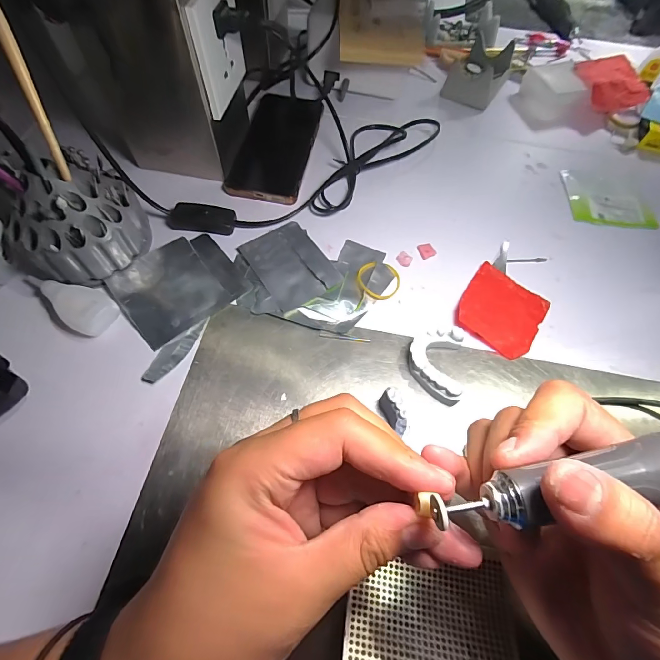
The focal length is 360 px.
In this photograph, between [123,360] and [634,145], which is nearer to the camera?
[123,360]

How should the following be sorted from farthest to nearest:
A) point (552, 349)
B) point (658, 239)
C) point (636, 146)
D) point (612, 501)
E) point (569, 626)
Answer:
point (636, 146)
point (658, 239)
point (552, 349)
point (569, 626)
point (612, 501)

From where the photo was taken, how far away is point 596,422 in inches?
6.14

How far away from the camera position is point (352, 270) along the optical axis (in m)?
0.348

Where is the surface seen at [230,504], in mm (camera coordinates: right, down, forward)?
(-38, 66, 138)

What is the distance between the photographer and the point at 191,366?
0.301 m

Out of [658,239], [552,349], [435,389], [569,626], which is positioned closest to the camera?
[569,626]

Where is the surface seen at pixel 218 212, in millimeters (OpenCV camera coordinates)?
(-109, -115, 357)

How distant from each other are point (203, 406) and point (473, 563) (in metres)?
0.211

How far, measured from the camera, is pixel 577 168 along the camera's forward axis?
0.433 metres

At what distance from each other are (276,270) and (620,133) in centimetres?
47.8

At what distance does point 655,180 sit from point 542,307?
0.847 ft

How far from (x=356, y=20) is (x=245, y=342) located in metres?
0.383

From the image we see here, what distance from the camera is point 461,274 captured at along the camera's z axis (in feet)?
1.164

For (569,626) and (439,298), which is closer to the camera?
(569,626)

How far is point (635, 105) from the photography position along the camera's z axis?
45.7 centimetres

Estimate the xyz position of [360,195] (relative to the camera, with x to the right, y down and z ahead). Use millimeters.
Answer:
(33, -146, 394)

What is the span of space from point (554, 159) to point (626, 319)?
22.1 cm

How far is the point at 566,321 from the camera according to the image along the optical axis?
33.3 centimetres

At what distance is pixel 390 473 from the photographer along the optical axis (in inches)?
5.64

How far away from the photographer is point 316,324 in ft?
1.057

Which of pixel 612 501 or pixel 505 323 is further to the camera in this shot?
pixel 505 323

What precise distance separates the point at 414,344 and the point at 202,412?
177 millimetres
